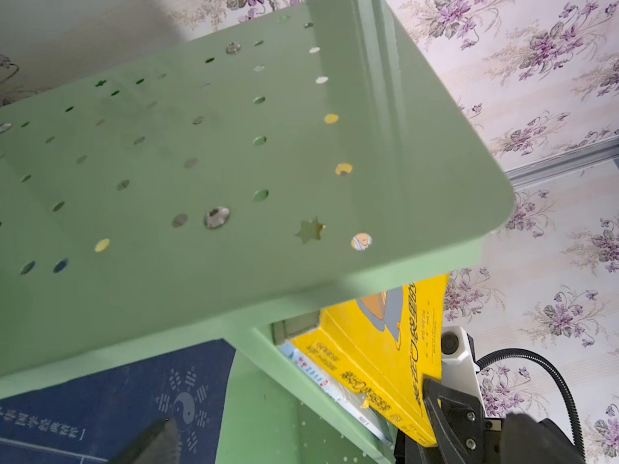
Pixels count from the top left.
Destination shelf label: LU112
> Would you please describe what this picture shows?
A tilted close view of a pale green shelf with small holes in its top, holding a yellow book and a dark blue item with white markings, in front of floral wallpaper.
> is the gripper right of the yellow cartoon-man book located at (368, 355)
nope
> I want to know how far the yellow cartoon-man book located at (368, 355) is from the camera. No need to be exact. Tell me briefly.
Estimated at 16 centimeters.
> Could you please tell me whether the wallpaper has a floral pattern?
Yes, it does.
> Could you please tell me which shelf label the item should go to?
The item should go to the shelf labelled LU112.
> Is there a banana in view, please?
No, there isn't.
